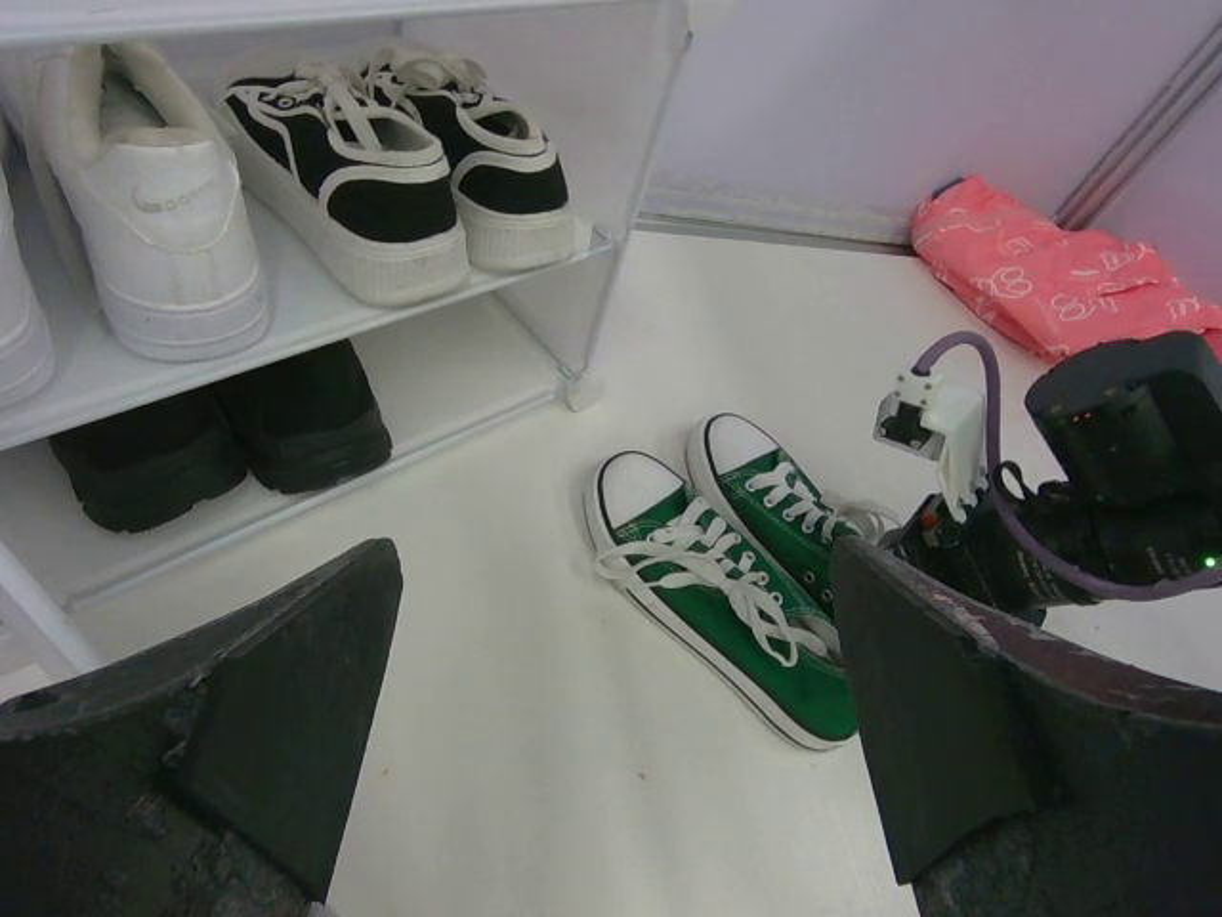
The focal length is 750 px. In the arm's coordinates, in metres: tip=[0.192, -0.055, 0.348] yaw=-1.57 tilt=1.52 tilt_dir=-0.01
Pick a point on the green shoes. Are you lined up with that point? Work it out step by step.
Green shoes: at (736, 602)
Going straight down, the gripper lands at: (448, 846)
Gap right in the picture ≈ 0.165 m
Gap up in the picture ≈ 0.144 m
Picture right, in the arm's axes = (cos(yaw), sin(yaw)) = (cos(-1.57), sin(-1.57)) = (0.001, -1.000)
Picture up, in the arm's axes = (-sin(yaw), cos(yaw)) = (1.000, 0.001)
Move = gap right × picture right + gap up × picture up = 0.165 × (0.001, -1.000) + 0.144 × (1.000, 0.001) = (0.144, -0.165) m
Target = tip + move = (0.192, -0.055) + (0.144, -0.165) = (0.336, -0.220) m
Distance to move = √(0.144² + (-0.165)²) = 0.219 m
Lined up (within 0.02 m)? 0.219 ≥ 0.02, so no
